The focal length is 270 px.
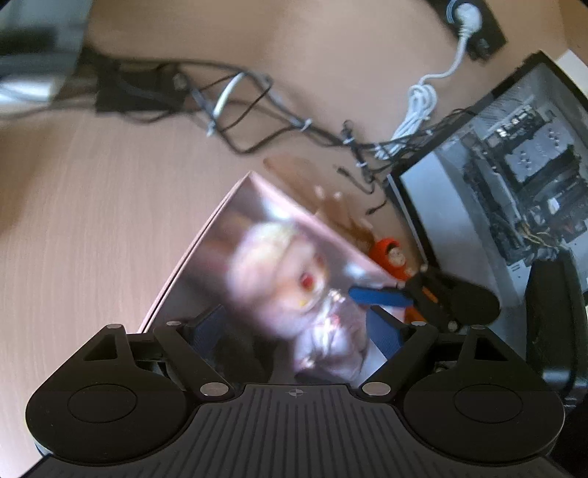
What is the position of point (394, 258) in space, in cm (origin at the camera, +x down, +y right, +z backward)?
(2.1, 12.4, -33.0)

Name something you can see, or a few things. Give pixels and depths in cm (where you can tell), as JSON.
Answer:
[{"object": "small red-hooded figurine", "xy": [390, 252], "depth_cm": 33.3}, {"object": "doll", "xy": [290, 272]}, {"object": "glass-sided computer case", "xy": [515, 173]}, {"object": "pale wooden desk", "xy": [92, 206], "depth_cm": 18.5}]

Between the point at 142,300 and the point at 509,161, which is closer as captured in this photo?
the point at 142,300

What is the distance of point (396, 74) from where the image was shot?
0.356m

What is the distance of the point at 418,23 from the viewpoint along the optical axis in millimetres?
269

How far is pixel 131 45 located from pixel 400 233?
0.491 metres

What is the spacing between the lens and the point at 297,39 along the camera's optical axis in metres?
0.284

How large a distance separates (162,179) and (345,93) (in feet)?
0.988

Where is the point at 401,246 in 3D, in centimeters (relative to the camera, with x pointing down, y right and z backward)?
(0.9, 17.5, -43.2)

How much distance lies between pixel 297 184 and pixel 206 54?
0.210 metres

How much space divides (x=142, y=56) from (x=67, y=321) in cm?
30.1

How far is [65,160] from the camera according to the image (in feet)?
0.591

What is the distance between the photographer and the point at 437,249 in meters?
0.412

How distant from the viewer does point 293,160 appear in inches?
14.46

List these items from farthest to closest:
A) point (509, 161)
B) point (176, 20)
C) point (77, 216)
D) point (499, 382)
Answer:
point (509, 161) > point (176, 20) > point (77, 216) > point (499, 382)

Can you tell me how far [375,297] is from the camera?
0.218m

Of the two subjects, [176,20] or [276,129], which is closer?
[176,20]

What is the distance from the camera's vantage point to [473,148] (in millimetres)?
404
